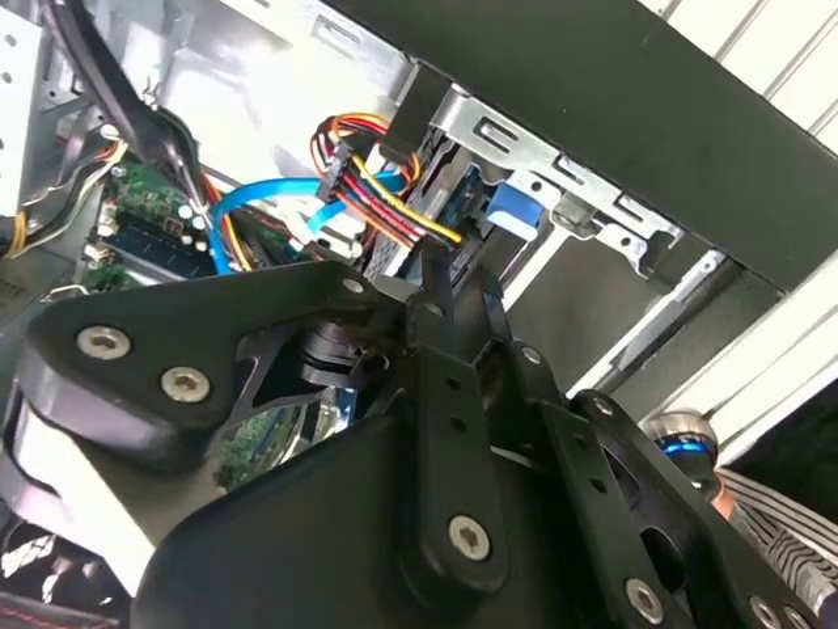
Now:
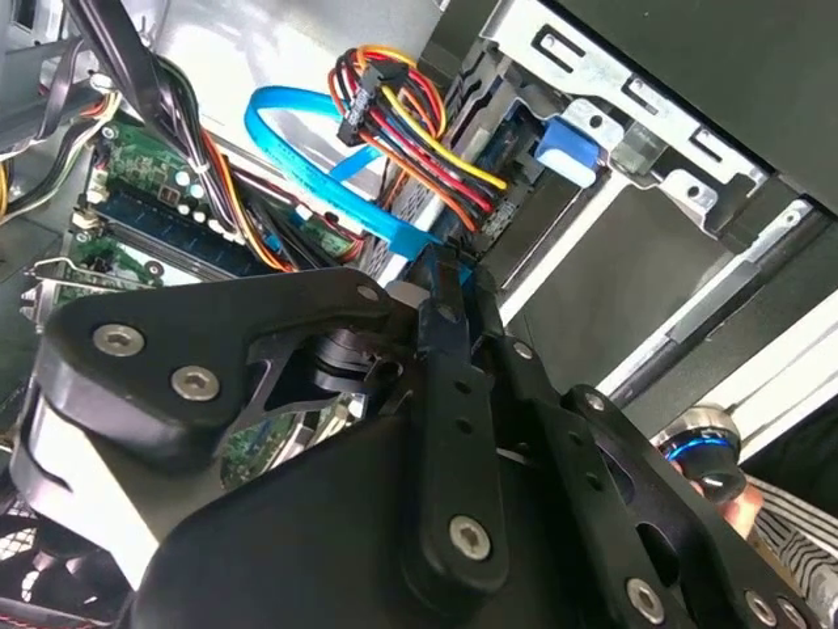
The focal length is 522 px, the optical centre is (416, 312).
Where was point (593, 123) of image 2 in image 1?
[534, 188]
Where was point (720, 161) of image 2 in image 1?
[642, 221]
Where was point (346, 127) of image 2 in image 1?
[323, 189]
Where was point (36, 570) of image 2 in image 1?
[55, 574]
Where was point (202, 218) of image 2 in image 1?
[204, 247]
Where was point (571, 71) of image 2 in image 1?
[508, 151]
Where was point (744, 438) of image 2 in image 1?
[721, 442]
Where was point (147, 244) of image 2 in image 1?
[153, 270]
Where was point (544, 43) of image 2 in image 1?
[483, 131]
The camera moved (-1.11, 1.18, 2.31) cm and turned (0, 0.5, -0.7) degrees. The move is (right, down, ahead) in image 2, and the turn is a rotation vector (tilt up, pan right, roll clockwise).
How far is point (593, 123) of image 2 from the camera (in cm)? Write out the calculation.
In image 1: (534, 188)
Lens distortion: small
Corrected for the turn = (534, 188) rotated by (0, -0.5, 0.7) degrees = (531, 190)
Shift in y = 190 - 123 = 67 px
Pixels from centre = 190 - 312 = -122 px
Depth = (focal length · move down - pixels from centre · move ahead) / shift = (522 · 1.18 - (-122) · 2.31) / 67 = (615.96 - (-281.82)) / 67 = 897.78 / 67 = 13.4 cm
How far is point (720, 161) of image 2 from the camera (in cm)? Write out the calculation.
In image 1: (642, 221)
Lens distortion: small
Corrected for the turn = (642, 221) rotated by (0, -0.5, 0.7) degrees = (638, 224)
Shift in x = 638 - 720 = -82 px
Pixels from centre = 638 - 416 = 222 px
Depth = (focal length · move right - pixels from centre · move ahead) / shift = (522 · (-1.11) - 222 · 2.31) / (-82) = (-579.42 - 512.82) / (-82) = -1092.24 / (-82) = 13.3 cm
